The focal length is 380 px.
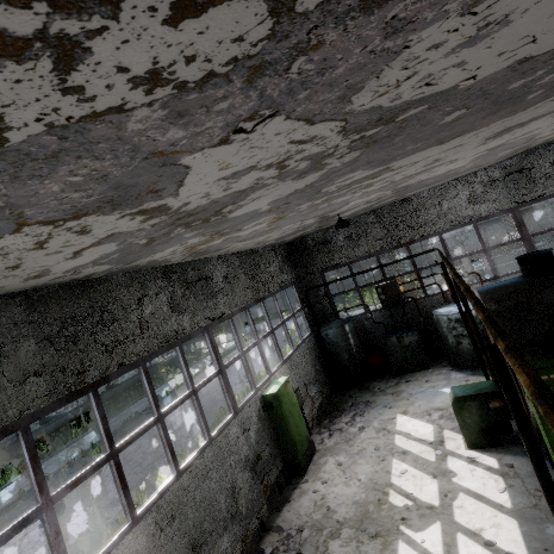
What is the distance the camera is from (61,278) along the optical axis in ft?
19.4

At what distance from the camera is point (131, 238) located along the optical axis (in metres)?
4.91

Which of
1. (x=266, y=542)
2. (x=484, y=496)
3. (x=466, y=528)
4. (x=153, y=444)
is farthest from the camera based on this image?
(x=153, y=444)

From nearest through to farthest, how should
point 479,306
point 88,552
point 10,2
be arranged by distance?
point 10,2 < point 479,306 < point 88,552

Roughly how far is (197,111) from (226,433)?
888 cm

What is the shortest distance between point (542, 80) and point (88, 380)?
25.3 ft

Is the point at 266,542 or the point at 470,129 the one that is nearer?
the point at 470,129

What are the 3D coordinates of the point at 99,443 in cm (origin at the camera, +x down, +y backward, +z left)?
(919, -2100, 994)

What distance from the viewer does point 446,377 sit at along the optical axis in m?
15.2

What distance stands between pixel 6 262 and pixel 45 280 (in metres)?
1.95

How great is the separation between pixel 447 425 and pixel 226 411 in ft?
36.9

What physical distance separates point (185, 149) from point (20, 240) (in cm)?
188

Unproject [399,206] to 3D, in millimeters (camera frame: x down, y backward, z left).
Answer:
(-3089, -16760, -5173)

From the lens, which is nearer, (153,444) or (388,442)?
(388,442)

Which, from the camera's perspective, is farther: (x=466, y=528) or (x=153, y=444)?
(x=153, y=444)

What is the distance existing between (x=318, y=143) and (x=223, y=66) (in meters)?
2.08

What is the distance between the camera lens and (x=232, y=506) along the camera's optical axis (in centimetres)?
897

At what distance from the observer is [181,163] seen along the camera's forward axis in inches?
114

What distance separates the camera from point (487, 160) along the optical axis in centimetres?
1269

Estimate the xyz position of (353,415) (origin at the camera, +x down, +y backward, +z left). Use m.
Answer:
(4.87, -14.34, -2.63)

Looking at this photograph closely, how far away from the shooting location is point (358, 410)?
48.2ft

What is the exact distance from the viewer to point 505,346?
3629mm

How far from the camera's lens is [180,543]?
727 centimetres
